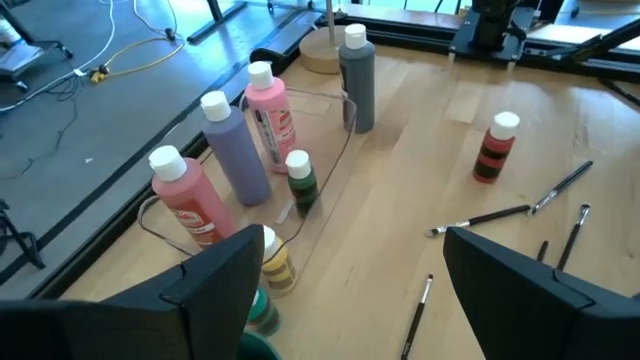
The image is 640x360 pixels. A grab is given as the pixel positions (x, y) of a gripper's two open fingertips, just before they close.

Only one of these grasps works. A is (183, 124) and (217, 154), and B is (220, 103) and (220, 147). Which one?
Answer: B

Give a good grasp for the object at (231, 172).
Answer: [[205, 147], [232, 99]]

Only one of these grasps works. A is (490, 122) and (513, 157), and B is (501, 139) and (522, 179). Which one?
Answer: A

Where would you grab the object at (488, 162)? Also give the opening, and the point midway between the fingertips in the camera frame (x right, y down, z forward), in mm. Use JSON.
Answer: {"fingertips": [[475, 133], [522, 146]], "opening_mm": 54, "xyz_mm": [214, -53, 392]}

